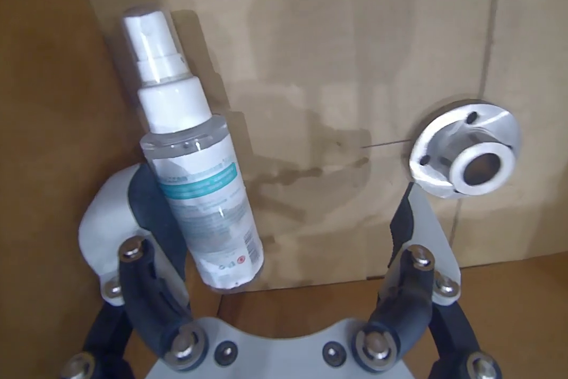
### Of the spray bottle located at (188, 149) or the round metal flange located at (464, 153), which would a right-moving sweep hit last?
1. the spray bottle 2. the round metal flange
2. the round metal flange

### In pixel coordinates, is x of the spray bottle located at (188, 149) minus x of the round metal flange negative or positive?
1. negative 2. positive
1. negative

